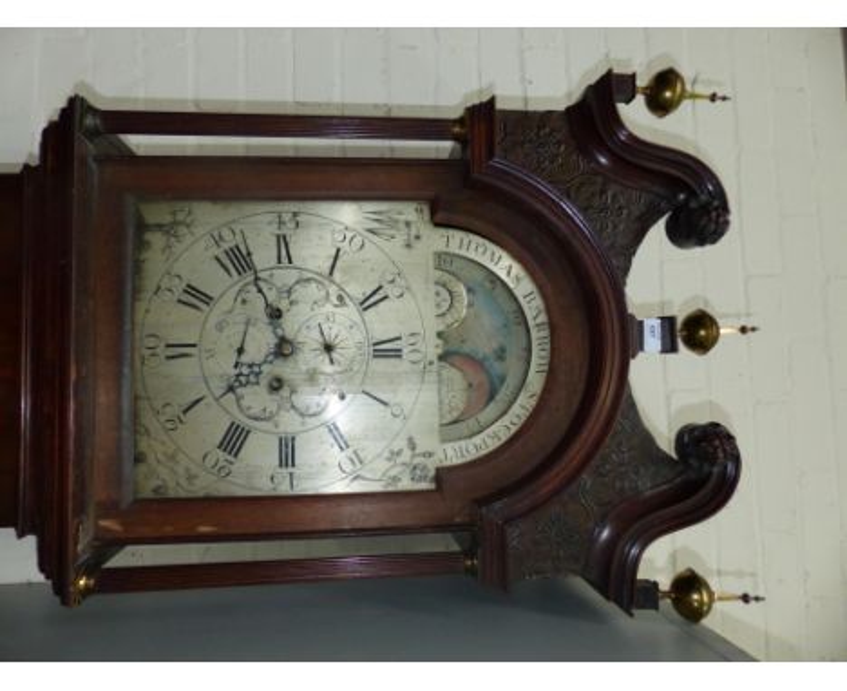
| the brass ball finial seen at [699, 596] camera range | 45.5 inches |
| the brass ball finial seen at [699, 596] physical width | 2.2 inches |
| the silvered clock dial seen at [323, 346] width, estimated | 12.6 inches |
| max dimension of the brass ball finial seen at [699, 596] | 4.6 inches |
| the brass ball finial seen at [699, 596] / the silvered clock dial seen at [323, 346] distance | 19.9 inches |
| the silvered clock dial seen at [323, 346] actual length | 18.0 inches |
